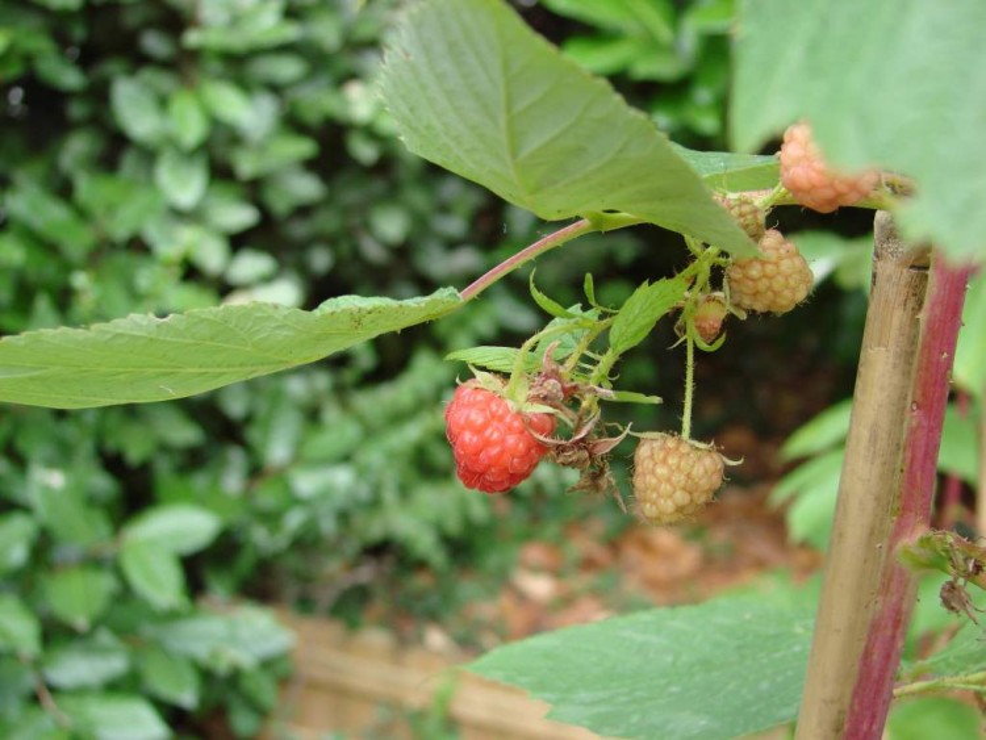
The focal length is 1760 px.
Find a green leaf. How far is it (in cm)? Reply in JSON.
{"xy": [225, 639], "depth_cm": 101.2}
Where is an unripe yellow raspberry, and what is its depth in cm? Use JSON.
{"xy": [818, 174], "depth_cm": 27.4}
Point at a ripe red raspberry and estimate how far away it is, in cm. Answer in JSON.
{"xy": [493, 439], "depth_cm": 31.7}
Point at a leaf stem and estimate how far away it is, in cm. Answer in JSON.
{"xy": [550, 245], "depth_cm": 28.6}
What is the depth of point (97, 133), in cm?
105.6
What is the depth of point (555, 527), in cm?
144.9
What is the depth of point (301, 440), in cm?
109.7
